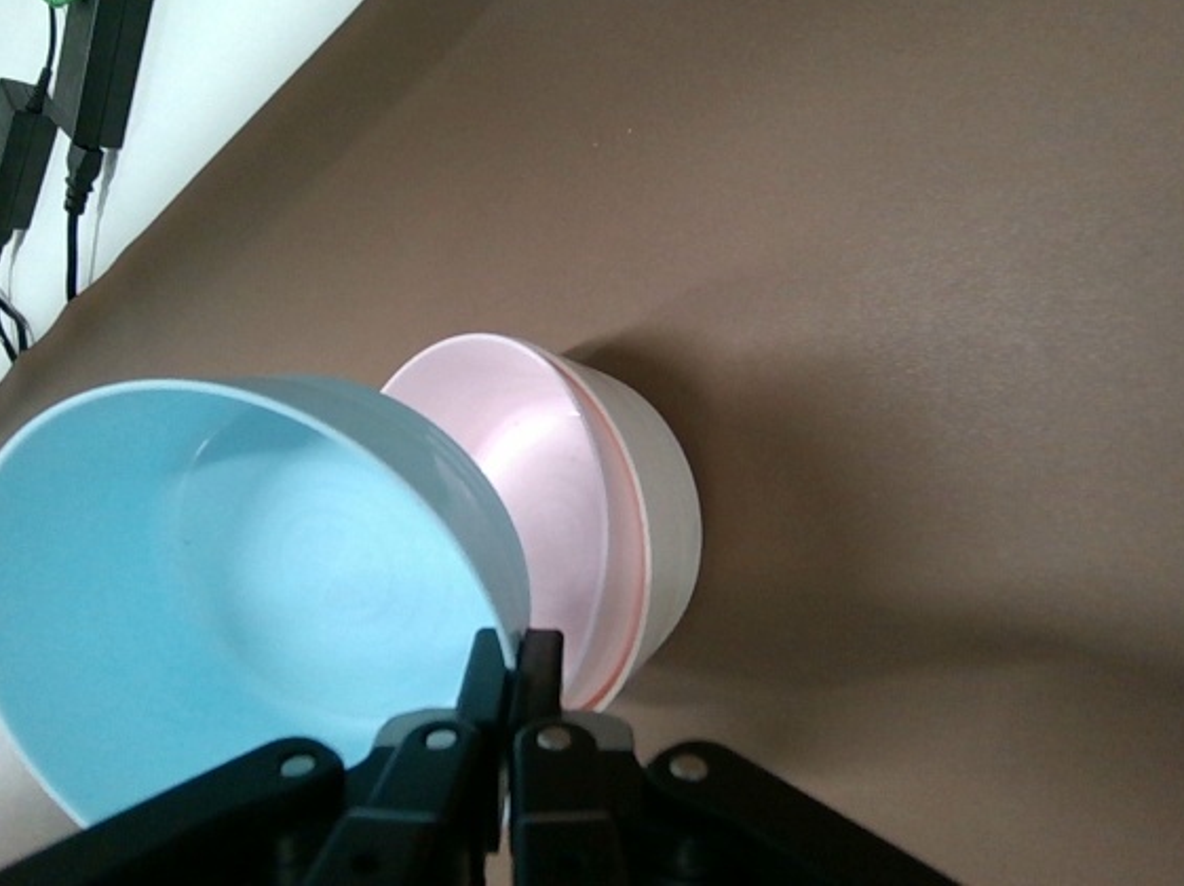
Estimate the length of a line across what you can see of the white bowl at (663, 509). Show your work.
Actual span ≈ 10.2 cm
Edges: (482, 335), (664, 641)
Apparent span = √((664 − 482)² + (641 − 335)²) = 356 px
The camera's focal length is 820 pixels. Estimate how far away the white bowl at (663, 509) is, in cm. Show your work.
Distance from the camera = focal length × actual span ÷ apparent span = 820 × 10.2 ÷ 356 = 23.5 cm
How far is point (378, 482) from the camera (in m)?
0.184
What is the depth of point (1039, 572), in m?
0.190
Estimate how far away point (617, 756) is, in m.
0.120
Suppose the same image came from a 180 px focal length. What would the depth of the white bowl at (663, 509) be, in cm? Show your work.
Distance from the camera = focal length × actual span ÷ apparent span = 180 × 10.2 ÷ 356 = 5.2 cm
